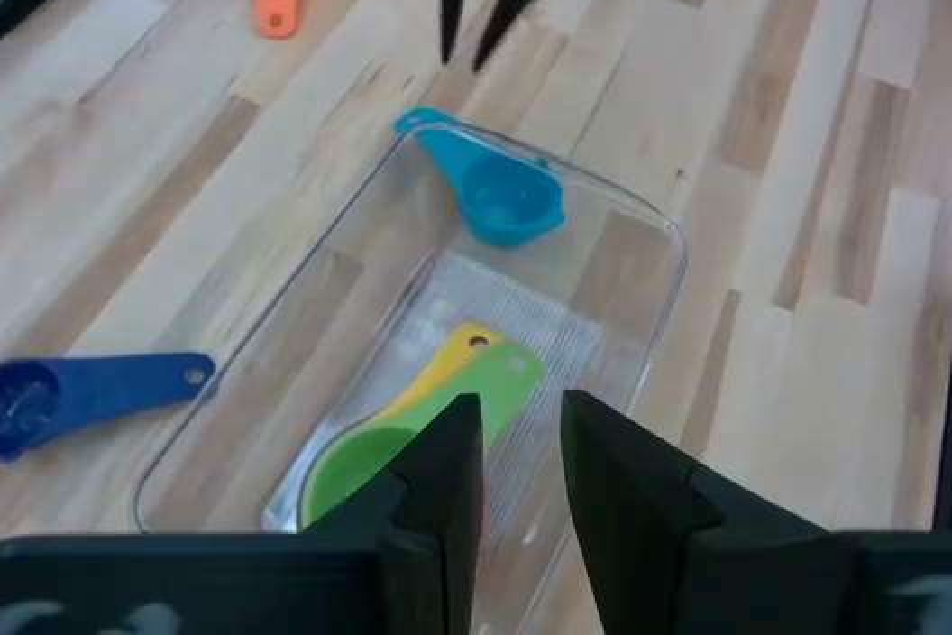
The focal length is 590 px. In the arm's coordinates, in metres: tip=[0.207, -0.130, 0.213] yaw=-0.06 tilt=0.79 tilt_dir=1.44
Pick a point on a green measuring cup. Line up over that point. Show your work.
Green measuring cup: at (500, 376)
Going straight down, the gripper lands at: (459, 532)
Offset right in the picture ≈ 0.017 m
Offset up in the picture ≈ 0.066 m
Picture right, in the arm's axes = (cos(yaw), sin(yaw)) = (cos(-0.06), sin(-0.06)) = (0.998, -0.060)
Picture up, in the arm's axes = (-sin(yaw), cos(yaw)) = (0.060, 0.998)
Move = offset right * picture right + offset up * picture up = 0.017 * (0.998, -0.060) + 0.066 * (0.060, 0.998) = (0.021, 0.065) m
Target = tip + move = (0.207, -0.130) + (0.021, 0.065) = (0.228, -0.065) m
Distance to move = sqrt(0.021^2 + 0.065^2) = 0.068 m
Lined up before moving (within 0.02 m)? 0.068 >= 0.02, so no
